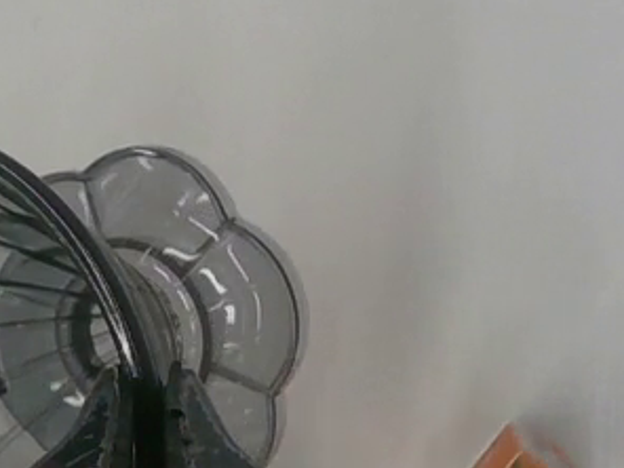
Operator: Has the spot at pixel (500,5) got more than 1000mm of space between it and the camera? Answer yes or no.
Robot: No.
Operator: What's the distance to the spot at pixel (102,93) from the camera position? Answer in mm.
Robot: Relative to the camera, the spot at pixel (102,93) sits at a depth of 560mm.
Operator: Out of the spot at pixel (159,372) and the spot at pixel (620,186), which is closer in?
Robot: Out of the spot at pixel (159,372) and the spot at pixel (620,186), closest to the camera is the spot at pixel (159,372).
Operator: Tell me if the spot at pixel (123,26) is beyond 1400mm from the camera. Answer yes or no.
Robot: No.
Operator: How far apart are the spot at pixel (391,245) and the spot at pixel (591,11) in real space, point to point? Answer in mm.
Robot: The segment joining the spot at pixel (391,245) and the spot at pixel (591,11) has a length of 164mm.
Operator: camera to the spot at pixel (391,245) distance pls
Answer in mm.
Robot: The spot at pixel (391,245) has a depth from the camera of 480mm.
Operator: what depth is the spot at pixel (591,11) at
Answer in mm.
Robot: Looking through the camera, the spot at pixel (591,11) is about 479mm away.
